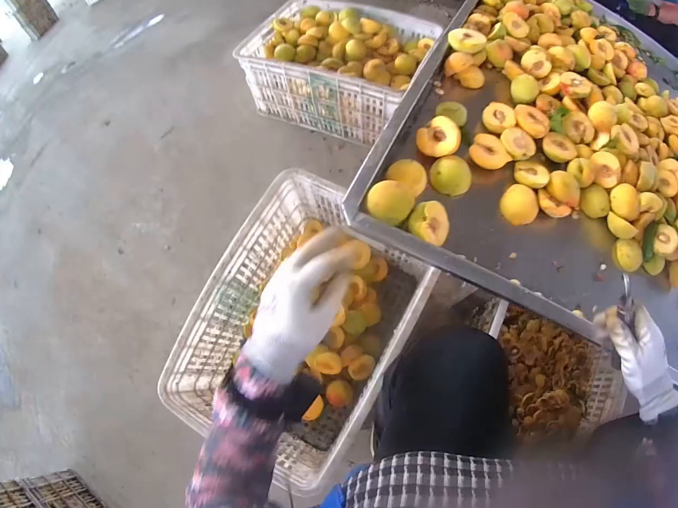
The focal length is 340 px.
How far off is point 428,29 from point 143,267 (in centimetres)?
110.7

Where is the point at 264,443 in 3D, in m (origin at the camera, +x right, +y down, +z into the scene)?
(-0.086, 0.203, 0.321)

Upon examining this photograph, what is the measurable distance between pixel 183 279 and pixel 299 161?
0.48 metres

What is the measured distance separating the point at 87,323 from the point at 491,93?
4.115 ft

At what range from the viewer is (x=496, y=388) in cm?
35.8

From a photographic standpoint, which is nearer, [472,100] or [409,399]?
[409,399]

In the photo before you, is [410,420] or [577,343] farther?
[577,343]

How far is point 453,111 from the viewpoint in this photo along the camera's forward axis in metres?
0.51

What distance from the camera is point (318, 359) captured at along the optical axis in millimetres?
689

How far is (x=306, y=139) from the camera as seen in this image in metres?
1.01

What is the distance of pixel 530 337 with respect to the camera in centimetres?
66.1

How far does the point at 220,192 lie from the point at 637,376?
3.463 ft

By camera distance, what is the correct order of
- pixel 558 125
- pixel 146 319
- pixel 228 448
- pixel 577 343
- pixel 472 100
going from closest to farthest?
pixel 228 448
pixel 558 125
pixel 472 100
pixel 577 343
pixel 146 319

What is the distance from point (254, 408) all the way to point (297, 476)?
11.80 inches

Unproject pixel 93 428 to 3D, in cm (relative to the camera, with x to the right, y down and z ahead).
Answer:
(-78.5, 51.2, 73.7)

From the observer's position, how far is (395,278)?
85.6 centimetres

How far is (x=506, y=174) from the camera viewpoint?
50.3 centimetres

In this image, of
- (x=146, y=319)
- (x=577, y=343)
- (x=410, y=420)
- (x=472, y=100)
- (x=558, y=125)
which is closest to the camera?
(x=410, y=420)

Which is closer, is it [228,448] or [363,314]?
[228,448]

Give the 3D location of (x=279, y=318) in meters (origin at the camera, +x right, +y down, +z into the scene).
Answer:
(-0.060, 0.063, 0.329)

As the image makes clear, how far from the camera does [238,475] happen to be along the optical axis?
30.1 centimetres

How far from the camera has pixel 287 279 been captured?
338mm

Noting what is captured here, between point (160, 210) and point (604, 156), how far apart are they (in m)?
1.15
